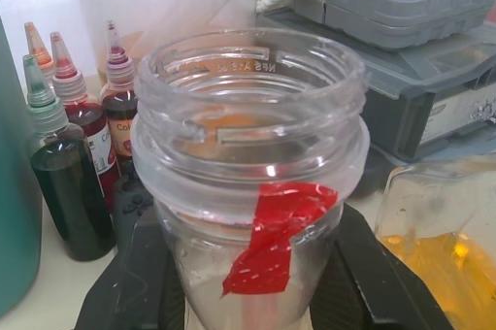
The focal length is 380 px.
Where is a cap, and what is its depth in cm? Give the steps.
Position in the image: (45, 108)
Endpoints: (24, 57), (54, 130)
Span in pixels = sqrt((54 - 24)^2 + (130 - 57)^2) = 79 px
Physical span ≈ 4.6 cm
Depth = focal length * physical span / span in pixels = 380 * 4.6 / 79 = 22.1 cm
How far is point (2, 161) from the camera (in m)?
0.225
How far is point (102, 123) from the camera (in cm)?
28.5
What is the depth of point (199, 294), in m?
0.069
